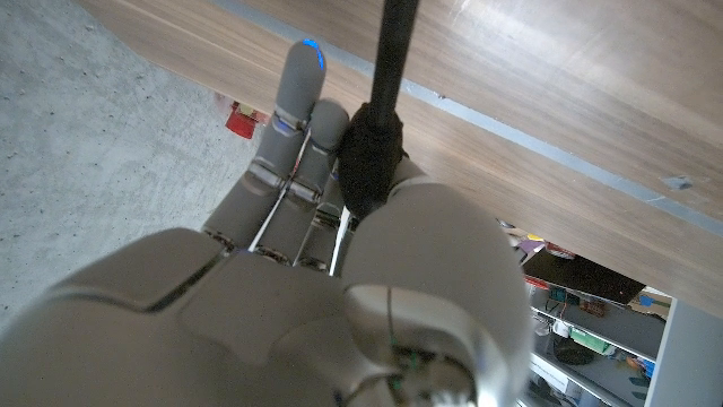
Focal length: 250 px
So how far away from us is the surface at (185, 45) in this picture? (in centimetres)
About 31.5 centimetres.
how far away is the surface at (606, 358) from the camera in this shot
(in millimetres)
About 1653 millimetres.
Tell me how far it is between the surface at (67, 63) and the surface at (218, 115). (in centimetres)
About 39.1 centimetres.
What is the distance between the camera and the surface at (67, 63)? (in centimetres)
About 34.3 centimetres.
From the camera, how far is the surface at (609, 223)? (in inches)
About 11.9 inches.
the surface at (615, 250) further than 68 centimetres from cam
Nope.
